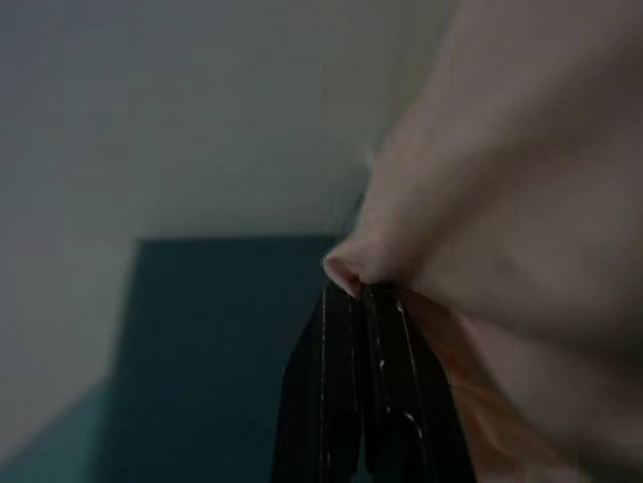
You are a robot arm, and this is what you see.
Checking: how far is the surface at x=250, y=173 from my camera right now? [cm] 82.3 cm
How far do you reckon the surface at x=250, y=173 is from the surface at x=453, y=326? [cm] 76.5 cm
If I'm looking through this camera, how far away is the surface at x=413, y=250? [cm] 9.1 cm
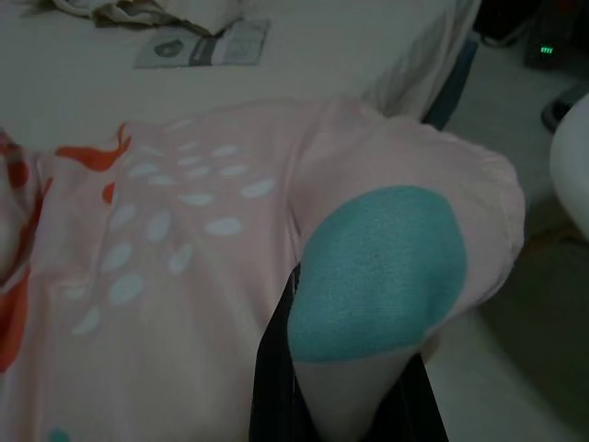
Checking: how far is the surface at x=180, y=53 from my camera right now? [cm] 66.5 cm
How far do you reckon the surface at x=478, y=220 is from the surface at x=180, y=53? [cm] 69.8 cm
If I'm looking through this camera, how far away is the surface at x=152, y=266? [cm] 12.6 cm
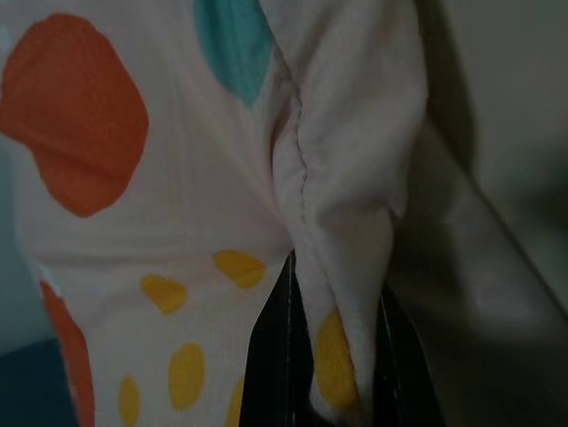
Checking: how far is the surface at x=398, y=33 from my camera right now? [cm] 6.9 cm
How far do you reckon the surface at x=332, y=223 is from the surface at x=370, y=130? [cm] 1.7 cm
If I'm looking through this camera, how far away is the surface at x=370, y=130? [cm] 6.8 cm
